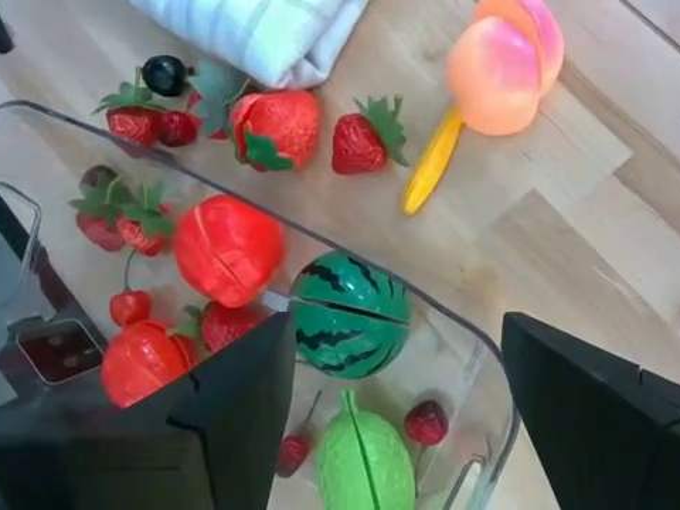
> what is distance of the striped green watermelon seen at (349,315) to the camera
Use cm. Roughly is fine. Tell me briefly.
Somewhere near 20 cm.
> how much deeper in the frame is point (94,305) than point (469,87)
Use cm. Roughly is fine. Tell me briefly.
Close to 13 cm.
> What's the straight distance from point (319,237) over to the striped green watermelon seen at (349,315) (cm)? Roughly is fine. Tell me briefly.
Close to 8 cm.
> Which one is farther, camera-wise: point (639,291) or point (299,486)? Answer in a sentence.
I'd go with point (299,486).
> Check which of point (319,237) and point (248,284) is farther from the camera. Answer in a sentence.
Point (319,237), it's more distant.
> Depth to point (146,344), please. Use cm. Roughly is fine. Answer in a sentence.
Its depth is about 27 cm.
